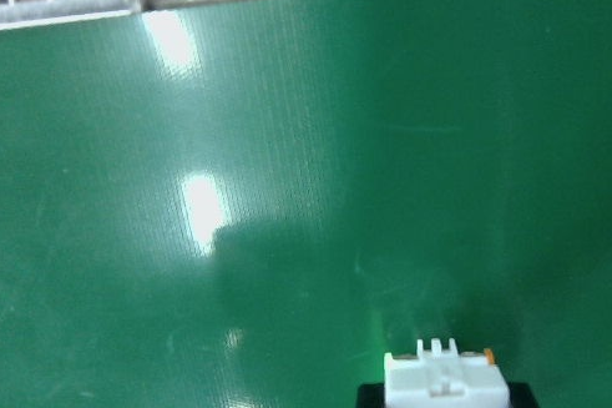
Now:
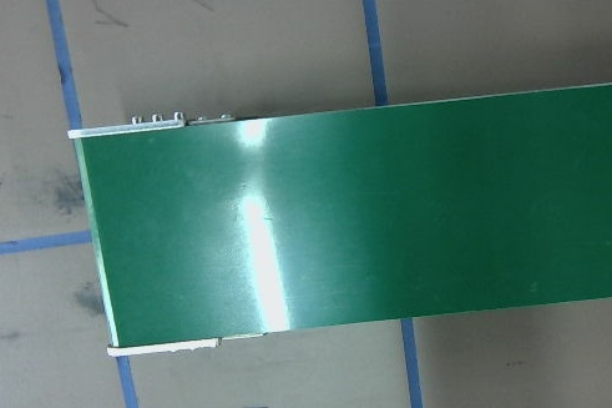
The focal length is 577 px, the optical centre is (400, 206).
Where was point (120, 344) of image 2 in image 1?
out of view
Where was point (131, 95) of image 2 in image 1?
out of view
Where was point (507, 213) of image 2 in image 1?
out of view
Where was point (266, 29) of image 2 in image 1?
out of view
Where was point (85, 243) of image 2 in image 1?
out of view
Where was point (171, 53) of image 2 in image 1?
out of view
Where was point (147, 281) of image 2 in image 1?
out of view
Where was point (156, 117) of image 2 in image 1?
out of view
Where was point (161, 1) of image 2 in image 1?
out of view
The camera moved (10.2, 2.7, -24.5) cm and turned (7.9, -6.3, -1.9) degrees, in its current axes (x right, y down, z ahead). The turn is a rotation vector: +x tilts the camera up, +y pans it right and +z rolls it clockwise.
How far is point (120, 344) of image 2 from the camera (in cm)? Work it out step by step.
In image 1: out of view, so can't triangulate
Depth by eye ≈ 41.4 cm
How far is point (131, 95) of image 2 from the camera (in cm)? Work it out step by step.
In image 1: out of view, so can't triangulate
Depth by eye ≈ 45.6 cm
